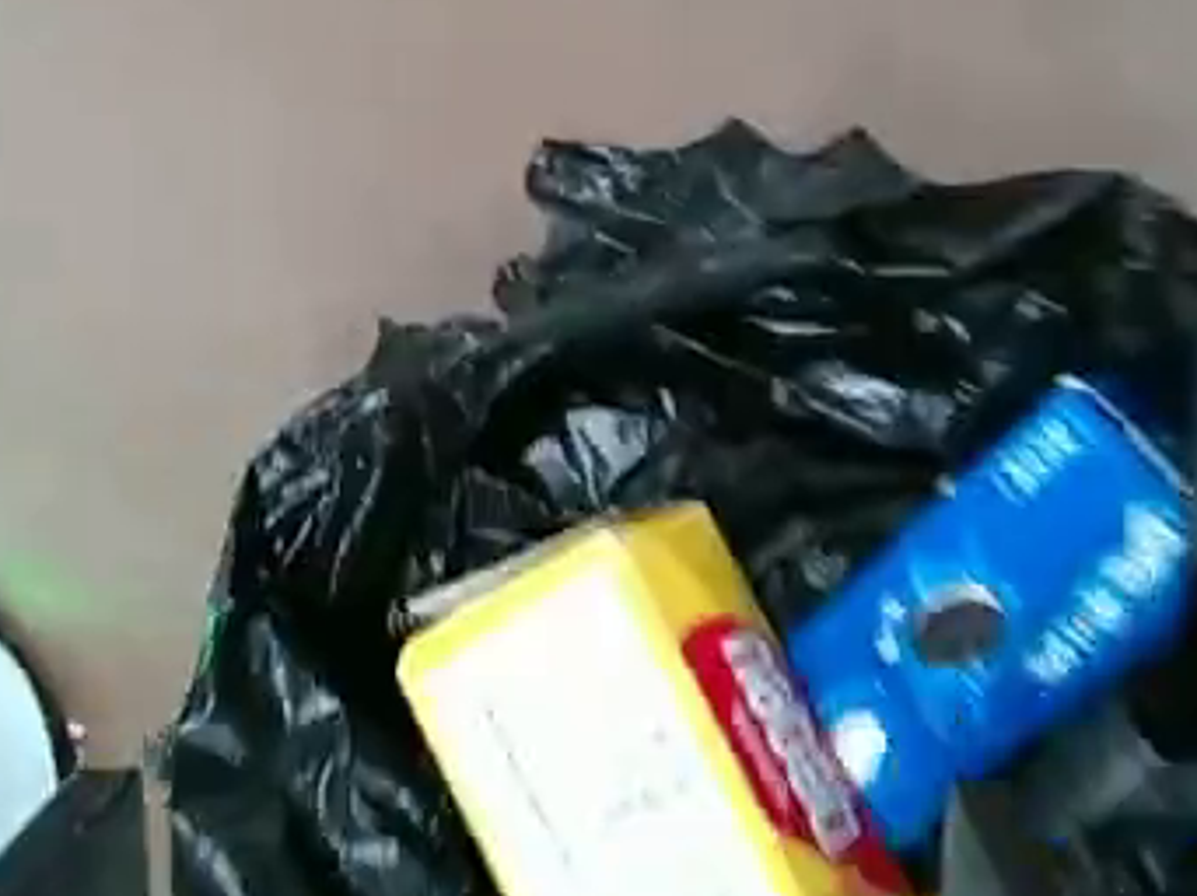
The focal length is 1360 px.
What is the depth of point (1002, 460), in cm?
31.1
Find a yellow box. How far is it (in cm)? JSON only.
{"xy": [670, 855], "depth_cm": 32.1}
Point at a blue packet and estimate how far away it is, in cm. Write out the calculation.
Location: (1006, 596)
Opposite edges: (840, 757), (1168, 458)
Span in the image = sqrt((1168 - 840)^2 + (757 - 458)^2) = 444 px
Physical span: about 10.6 cm
Distance from the camera = focal length * physical span / span in the image = 1360 * 10.6 / 444 = 32.5 cm
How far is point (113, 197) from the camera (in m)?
0.58
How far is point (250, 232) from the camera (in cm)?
53.6
